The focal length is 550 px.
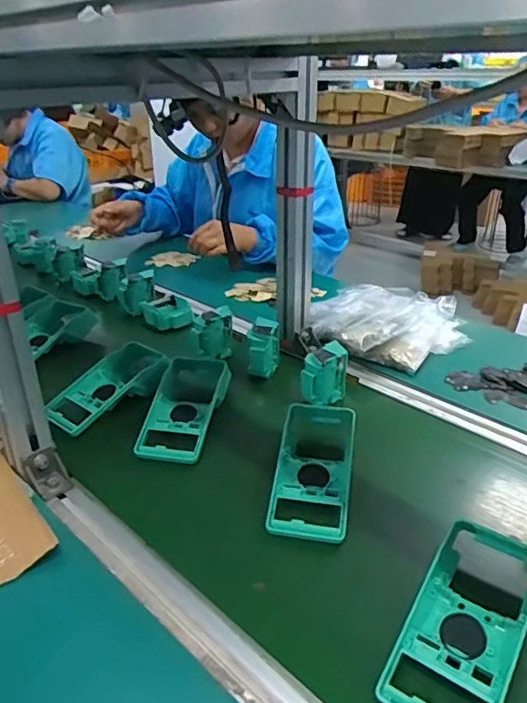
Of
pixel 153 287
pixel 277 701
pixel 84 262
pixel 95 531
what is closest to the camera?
pixel 277 701

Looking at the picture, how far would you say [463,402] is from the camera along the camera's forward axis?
31.16 inches

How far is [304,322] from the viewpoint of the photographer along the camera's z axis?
91.9 centimetres

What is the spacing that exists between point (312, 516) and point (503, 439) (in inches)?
11.64

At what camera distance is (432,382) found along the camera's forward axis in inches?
32.72

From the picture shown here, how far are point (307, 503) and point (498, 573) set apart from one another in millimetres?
191

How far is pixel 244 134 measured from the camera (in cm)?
125.7

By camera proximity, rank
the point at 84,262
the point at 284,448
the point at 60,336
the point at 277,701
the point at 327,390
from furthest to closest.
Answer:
the point at 84,262, the point at 60,336, the point at 327,390, the point at 284,448, the point at 277,701

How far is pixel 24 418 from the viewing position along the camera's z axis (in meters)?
0.60

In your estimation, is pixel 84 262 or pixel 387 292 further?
pixel 84 262

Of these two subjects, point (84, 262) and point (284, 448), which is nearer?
point (284, 448)

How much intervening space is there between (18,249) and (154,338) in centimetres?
65.1

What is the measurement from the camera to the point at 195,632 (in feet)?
1.51

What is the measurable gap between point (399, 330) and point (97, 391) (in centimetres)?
46.7

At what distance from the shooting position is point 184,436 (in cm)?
71.2

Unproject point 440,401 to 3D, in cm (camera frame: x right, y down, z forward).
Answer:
(25.6, 7.2, 79.1)

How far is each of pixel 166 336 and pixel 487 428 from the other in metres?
0.58

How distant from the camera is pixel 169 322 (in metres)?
1.02

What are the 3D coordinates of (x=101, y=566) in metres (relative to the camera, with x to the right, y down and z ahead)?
(-0.151, 0.201, 0.512)

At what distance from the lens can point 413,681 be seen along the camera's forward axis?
422mm

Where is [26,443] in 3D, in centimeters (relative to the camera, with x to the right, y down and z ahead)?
(-26.2, 10.2, 60.8)

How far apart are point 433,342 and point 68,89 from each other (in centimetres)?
64.7

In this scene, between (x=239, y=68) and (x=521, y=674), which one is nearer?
(x=521, y=674)
